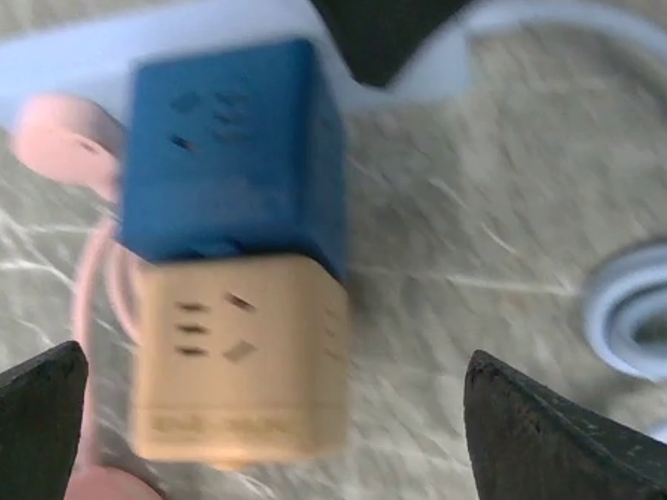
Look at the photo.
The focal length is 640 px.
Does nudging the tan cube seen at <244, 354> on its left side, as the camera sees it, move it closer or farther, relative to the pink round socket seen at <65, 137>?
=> farther
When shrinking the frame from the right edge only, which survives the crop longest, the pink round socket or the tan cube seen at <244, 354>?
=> the pink round socket
